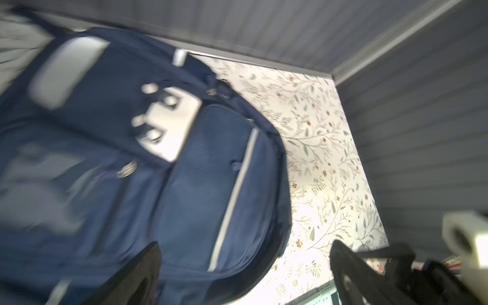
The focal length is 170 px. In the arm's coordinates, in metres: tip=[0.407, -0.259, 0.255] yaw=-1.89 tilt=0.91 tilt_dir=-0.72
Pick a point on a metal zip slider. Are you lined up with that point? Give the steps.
Metal zip slider: at (127, 169)
Going straight down, the gripper lands at: (186, 232)
Error right in the picture ≈ -0.085 m
Error up in the picture ≈ 0.076 m
Picture right, in the arm's axes = (cos(yaw), sin(yaw)) = (cos(-1.89), sin(-1.89)) = (-0.314, -0.949)
Picture up, in the arm's axes = (-sin(yaw), cos(yaw)) = (0.949, -0.314)
Move = error right × picture right + error up × picture up = -0.085 × (-0.314, -0.949) + 0.076 × (0.949, -0.314) = (0.099, 0.057) m
New position = tip + move = (0.407, -0.259) + (0.099, 0.057) = (0.506, -0.202) m
Length of the move = √(0.099² + 0.057²) = 0.114 m
Lined up (within 0.02 m)? 0.114 ≥ 0.02, so no
